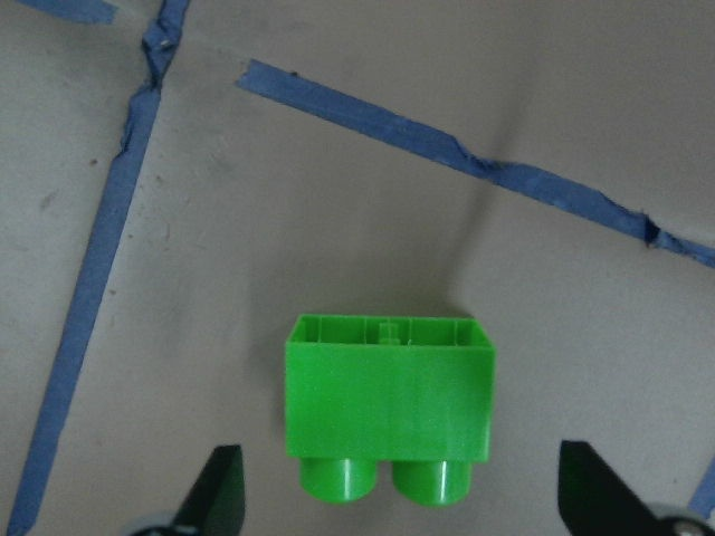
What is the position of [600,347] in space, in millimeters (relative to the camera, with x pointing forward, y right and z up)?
(185, 85, -30)

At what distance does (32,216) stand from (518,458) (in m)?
0.20

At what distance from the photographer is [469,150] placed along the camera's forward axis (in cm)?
17.5

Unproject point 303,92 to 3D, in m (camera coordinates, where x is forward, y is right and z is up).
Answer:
(0.173, -0.020, 0.058)

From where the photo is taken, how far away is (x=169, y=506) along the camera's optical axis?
0.20m

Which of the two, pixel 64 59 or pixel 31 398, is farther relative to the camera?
pixel 31 398

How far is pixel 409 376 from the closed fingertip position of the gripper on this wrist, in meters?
0.03

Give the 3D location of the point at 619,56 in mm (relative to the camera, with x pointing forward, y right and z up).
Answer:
(169, 84, 68)

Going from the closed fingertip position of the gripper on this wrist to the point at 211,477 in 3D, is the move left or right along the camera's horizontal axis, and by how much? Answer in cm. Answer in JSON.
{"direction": "left", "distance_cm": 4.8}

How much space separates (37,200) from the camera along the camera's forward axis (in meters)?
0.18

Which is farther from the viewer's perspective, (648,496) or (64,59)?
(648,496)

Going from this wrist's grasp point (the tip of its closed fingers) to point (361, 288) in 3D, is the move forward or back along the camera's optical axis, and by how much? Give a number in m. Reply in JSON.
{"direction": "forward", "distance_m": 0.024}

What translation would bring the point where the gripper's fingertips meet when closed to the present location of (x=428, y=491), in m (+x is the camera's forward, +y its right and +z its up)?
(0.005, 0.010, -0.012)

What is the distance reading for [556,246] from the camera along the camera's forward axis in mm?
180

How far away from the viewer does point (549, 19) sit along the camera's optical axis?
167mm

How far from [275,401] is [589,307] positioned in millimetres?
119

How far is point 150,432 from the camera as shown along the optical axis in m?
0.20

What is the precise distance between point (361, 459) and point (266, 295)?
0.214 ft

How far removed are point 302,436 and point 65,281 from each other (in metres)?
0.10

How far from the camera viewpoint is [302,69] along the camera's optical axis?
171 millimetres

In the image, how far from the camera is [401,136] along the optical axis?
17.4 cm

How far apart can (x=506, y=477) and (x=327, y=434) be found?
0.264 feet

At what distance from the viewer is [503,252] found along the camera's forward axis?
0.18 m

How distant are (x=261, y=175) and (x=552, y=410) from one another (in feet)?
0.44

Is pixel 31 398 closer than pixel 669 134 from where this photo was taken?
No
